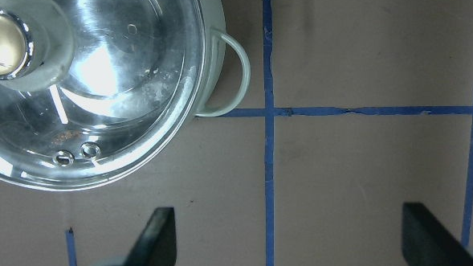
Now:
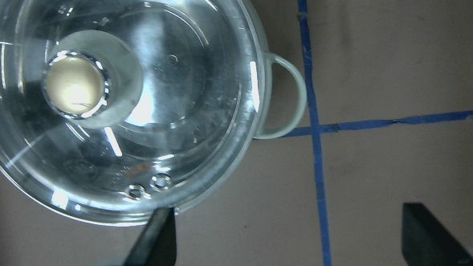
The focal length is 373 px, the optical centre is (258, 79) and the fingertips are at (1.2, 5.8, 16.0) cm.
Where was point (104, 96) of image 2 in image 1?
[28, 59]
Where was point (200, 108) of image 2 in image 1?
[149, 79]
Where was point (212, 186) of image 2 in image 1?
[145, 159]
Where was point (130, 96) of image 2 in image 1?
[60, 60]
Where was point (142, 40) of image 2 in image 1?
[95, 5]
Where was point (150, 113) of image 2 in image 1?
[97, 80]
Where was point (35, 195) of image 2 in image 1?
out of view
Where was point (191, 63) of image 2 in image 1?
[145, 33]
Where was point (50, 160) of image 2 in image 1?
out of view
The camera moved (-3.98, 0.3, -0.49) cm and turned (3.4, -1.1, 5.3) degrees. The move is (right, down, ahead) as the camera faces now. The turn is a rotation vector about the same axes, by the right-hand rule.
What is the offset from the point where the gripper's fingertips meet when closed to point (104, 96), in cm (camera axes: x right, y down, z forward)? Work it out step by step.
In image 1: (28, 59)
Lens distortion: small
With the camera's turn undone = (28, 59) rotated by (-3.4, 1.1, -5.3) degrees = (38, 102)
Shift in x = 38 − 104 = -66 px
Pixels from centre = 38 − 258 = -220 px
Depth = (focal length × move right − pixels from centre × move ahead) / shift = (373 × (-3.98) − (-220) × (-0.49)) / (-66) = (-1484.54 − 107.8) / (-66) = -1592.34 / (-66) = 24.1 cm
Right of the camera = (x − centre x) × depth / focal length = (104 − 258) × 24.1 / 373 = -10.0 cm
Down from the camera = (y − centre y) × depth / focal length = (96 − 79) × 24.1 / 373 = 1.1 cm
Offset = (right, down, depth) − fingertips = (-10.0, 1.1, 24.1) − (1.2, 5.8, 16.0) = (-11.2, -4.7, 8.1) cm
Would the fingertips close on that exact spot? no
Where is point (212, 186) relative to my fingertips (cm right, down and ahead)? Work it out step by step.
In image 1: (145, 159)
Lens distortion: small
With the camera's turn undone = (145, 159) rotated by (-3.4, 1.1, -5.3) degrees = (160, 192)
Shift in x = 160 − 212 = -52 px
Pixels from centre = 160 − 258 = -98 px
Depth = (focal length × move right − pixels from centre × move ahead) / shift = (373 × (-3.98) − (-98) × (-0.49)) / (-52) = (-1484.54 − 48.02) / (-52) = -1532.56 / (-52) = 29.5 cm
Right of the camera = (x − centre x) × depth / focal length = (212 − 258) × 29.5 / 373 = -3.6 cm
Down from the camera = (y − centre y) × depth / focal length = (186 − 79) × 29.5 / 373 = 8.5 cm
Offset = (right, down, depth) − fingertips = (-3.6, 8.5, 29.5) − (1.2, 5.8, 16.0) = (-4.8, 2.7, 13.5) cm
Would the fingertips close on that exact spot? no
